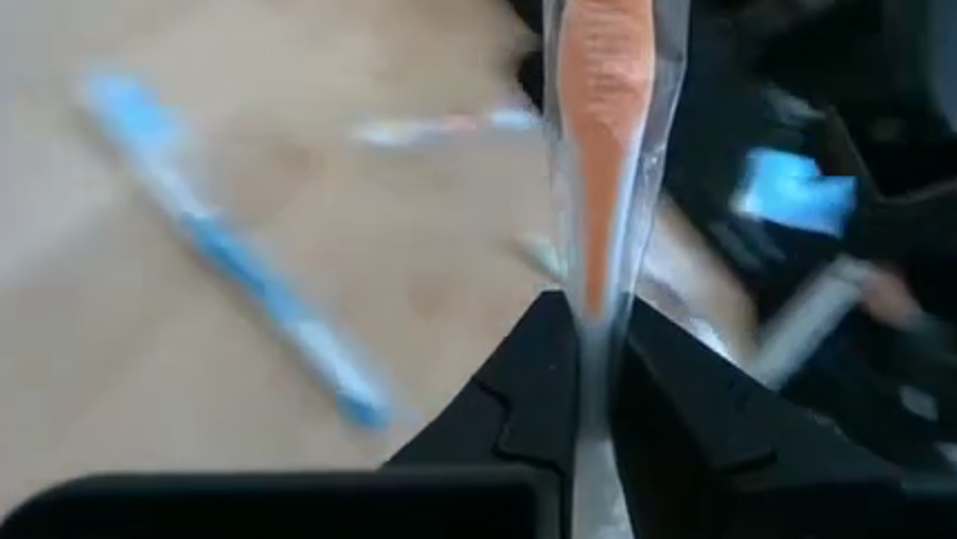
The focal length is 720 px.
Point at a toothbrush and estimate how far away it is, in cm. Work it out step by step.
Location: (141, 128)
Opposite edges: (103, 76), (368, 425)
Span in pixels = sqrt((368 - 103)^2 + (425 - 76)^2) = 438 px
Real span ≈ 18.7 cm
Depth = focal length * real span / span in pixels = 720 * 18.7 / 438 = 30.7 cm
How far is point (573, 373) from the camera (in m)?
0.080
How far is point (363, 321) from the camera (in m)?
0.342
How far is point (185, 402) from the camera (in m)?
0.266
